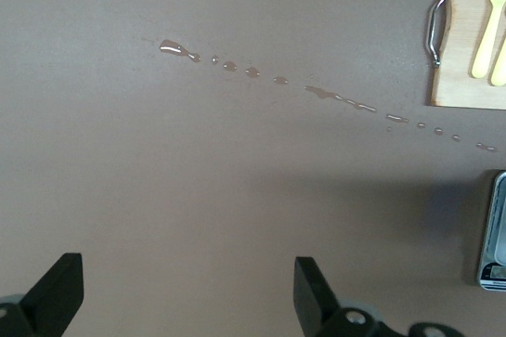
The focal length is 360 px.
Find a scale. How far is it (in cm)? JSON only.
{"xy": [492, 266], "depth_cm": 57.6}
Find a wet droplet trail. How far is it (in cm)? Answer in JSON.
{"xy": [170, 47], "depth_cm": 56.9}
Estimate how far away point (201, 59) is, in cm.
57.0
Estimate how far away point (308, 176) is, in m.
0.594
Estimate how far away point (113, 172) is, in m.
0.604
